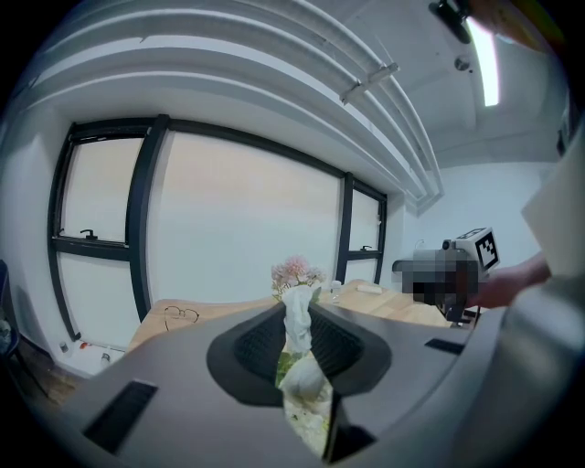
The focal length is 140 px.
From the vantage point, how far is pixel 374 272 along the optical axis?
6.053ft

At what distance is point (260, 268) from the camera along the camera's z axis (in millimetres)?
1050

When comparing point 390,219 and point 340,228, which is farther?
point 390,219

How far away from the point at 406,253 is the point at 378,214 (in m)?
0.749

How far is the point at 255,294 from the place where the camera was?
1.034m

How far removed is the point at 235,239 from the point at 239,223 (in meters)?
0.123

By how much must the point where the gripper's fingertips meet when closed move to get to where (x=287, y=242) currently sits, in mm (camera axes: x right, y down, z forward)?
(-47, 25, 1045)

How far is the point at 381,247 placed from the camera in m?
1.816

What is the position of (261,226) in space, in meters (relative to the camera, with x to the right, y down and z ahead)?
(-0.232, -0.055, 1.041)

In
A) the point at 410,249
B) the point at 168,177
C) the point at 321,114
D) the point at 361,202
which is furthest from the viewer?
the point at 410,249

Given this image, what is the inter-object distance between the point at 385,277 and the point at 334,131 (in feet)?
6.470

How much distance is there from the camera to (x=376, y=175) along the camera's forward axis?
4.286 feet

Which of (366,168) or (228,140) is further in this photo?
(366,168)

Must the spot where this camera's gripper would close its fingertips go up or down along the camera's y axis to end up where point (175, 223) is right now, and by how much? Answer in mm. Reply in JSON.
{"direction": "up", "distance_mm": 118}

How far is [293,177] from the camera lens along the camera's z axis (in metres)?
1.161

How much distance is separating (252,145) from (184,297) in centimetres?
124.4

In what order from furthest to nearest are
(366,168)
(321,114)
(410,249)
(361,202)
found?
1. (410,249)
2. (361,202)
3. (366,168)
4. (321,114)

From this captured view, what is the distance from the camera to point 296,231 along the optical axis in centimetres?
119.3

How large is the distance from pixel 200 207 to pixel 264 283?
750mm

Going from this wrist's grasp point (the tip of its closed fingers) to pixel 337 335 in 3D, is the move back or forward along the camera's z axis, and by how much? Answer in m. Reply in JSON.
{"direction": "back", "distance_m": 0.043}

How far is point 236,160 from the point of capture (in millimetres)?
920

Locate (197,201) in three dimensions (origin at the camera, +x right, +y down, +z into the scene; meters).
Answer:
(-0.635, -0.215, 0.813)

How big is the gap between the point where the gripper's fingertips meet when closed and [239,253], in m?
0.946

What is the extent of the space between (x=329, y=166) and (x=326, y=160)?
85 millimetres

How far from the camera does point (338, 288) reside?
1.843ft

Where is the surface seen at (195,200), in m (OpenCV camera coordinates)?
(-0.652, -0.221, 0.804)
